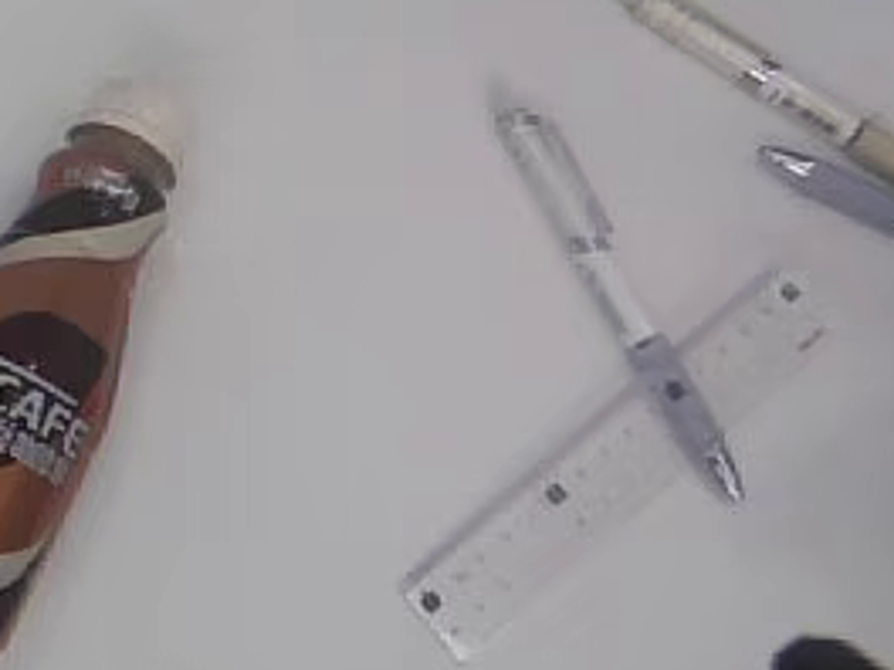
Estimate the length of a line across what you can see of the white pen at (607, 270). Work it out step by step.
Physical size ≈ 14.0 cm
Opposite edges: (512, 104), (739, 500)
Size in the image = √((739 - 512)² + (500 - 104)²) = 456 px
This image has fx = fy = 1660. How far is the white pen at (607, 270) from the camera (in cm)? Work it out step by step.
Distance = focal length · physical size / size in the image = 1660 · 14.0 / 456 = 51.0 cm
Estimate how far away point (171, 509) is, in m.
0.468
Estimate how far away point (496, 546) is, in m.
0.484
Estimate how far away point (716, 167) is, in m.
0.541
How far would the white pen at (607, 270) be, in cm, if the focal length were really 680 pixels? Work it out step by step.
Distance = focal length · physical size / size in the image = 680 · 14.0 / 456 = 20.9 cm
